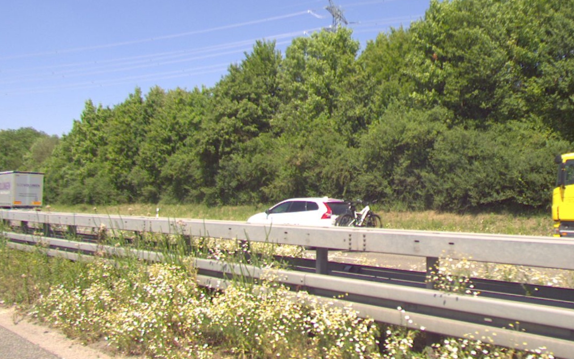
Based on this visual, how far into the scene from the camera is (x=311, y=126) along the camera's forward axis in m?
42.2

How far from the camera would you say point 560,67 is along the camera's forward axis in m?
25.5

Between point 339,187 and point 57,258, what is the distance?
1089 inches

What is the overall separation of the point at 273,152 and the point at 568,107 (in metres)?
23.8

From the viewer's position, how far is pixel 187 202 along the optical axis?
171 feet

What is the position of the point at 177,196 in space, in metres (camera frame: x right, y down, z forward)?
(-10.52, 1.61, 53.74)

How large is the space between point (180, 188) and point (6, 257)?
43638mm

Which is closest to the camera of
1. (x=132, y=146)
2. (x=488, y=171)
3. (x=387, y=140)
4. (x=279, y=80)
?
(x=488, y=171)

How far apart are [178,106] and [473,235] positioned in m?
55.2

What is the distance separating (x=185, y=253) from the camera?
826cm

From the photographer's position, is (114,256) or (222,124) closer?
(114,256)

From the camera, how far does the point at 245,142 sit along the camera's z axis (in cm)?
4708

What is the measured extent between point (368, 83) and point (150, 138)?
26.4 metres

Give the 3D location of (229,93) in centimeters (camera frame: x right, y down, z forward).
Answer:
(-485, -728, 4730)

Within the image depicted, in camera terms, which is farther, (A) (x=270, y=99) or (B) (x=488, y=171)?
(A) (x=270, y=99)

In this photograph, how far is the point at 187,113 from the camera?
52205 mm

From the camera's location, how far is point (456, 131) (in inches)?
1161

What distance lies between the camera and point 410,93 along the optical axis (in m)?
36.4

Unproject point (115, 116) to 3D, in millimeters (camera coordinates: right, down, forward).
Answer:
(-21021, -7649, 69366)

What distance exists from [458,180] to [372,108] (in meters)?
10.5

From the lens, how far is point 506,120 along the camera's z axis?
27.8 metres

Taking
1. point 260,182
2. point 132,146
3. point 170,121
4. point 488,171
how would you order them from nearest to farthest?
point 488,171
point 260,182
point 170,121
point 132,146

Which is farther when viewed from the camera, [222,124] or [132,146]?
[132,146]
